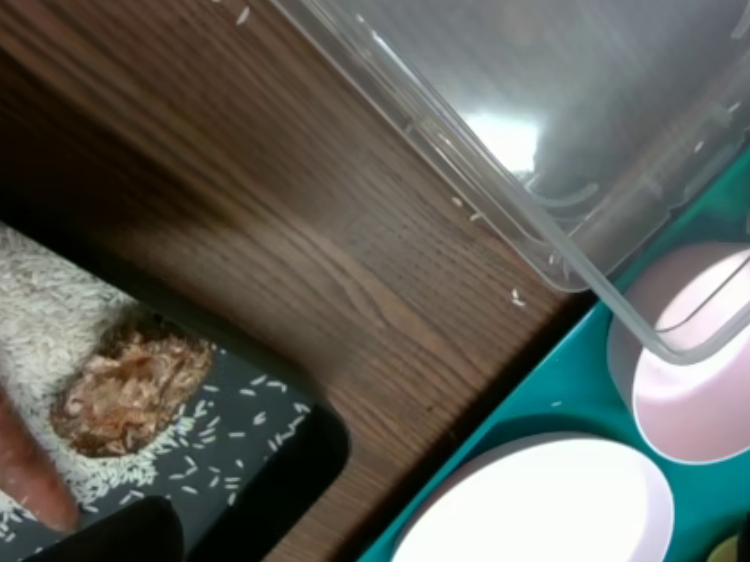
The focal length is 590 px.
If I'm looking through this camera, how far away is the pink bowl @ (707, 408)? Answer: ~33.2 centimetres.
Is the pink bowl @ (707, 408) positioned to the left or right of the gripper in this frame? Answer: Right.
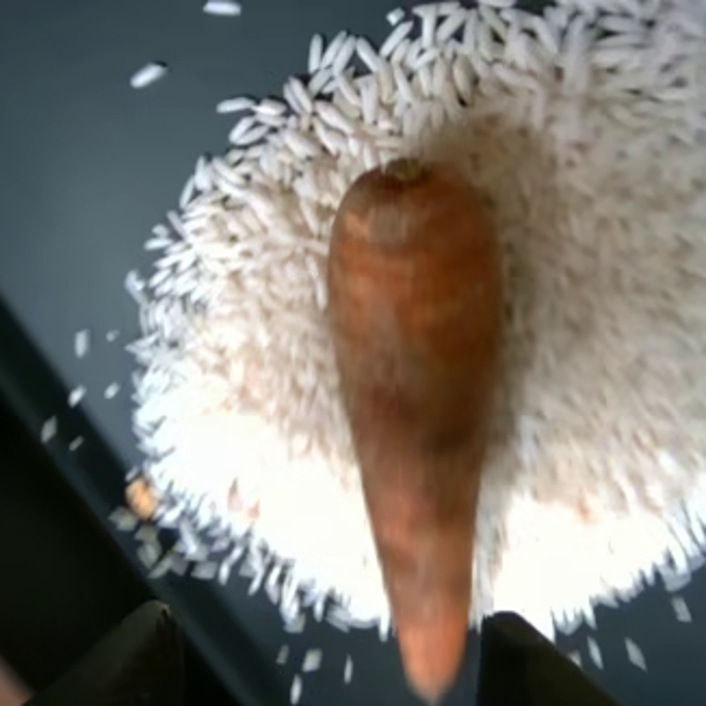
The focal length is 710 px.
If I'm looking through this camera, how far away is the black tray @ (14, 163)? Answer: ~14.0 centimetres.
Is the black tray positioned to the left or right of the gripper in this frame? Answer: Left.
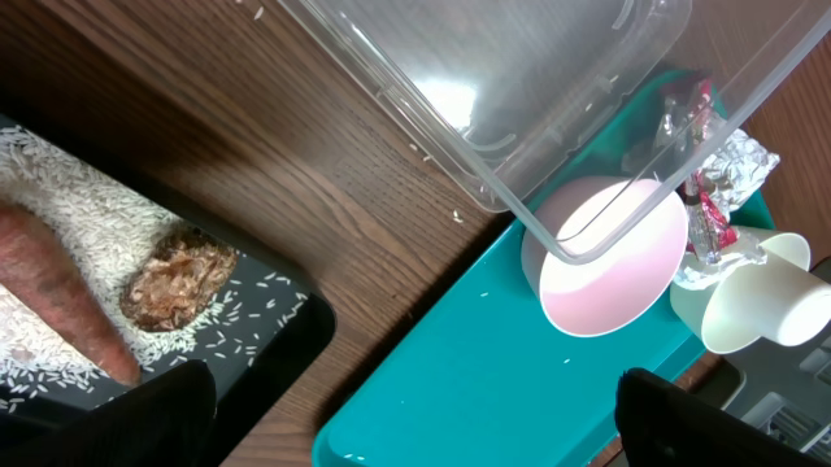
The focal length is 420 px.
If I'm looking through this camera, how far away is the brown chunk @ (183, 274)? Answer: ~21.8 centimetres.
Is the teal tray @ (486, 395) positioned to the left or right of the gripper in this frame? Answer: Right.
